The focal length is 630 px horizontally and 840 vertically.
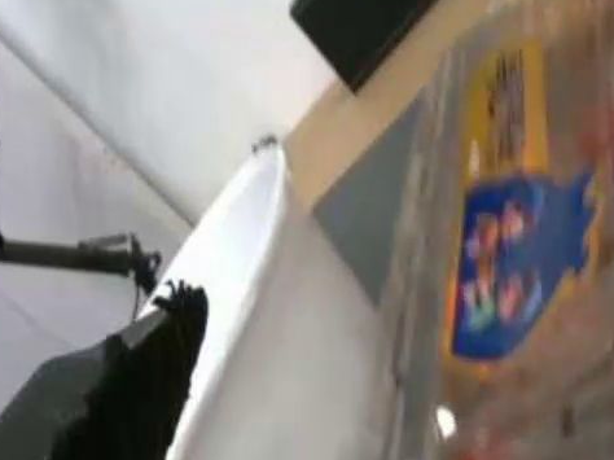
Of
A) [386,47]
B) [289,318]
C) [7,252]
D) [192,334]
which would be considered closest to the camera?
[192,334]

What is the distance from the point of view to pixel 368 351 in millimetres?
288

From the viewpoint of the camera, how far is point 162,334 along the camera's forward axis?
4.54 inches

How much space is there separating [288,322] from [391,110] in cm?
33.4

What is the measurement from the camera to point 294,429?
246mm

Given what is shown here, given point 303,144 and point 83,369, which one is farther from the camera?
point 303,144

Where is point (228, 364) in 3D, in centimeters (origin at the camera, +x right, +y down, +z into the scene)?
(-2.7, 3.6, 22.7)

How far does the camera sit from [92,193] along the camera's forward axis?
3.419ft

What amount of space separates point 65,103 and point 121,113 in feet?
0.254

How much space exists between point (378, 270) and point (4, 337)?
3.269 feet

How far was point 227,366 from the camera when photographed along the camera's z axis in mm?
224

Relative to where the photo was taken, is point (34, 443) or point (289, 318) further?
point (289, 318)

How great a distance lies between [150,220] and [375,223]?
0.661 meters

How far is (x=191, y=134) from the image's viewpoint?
98.1 cm

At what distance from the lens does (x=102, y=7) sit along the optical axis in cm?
91.3

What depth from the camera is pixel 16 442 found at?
0.088 m

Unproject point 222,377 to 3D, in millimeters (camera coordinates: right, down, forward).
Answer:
(-29, 39, 224)
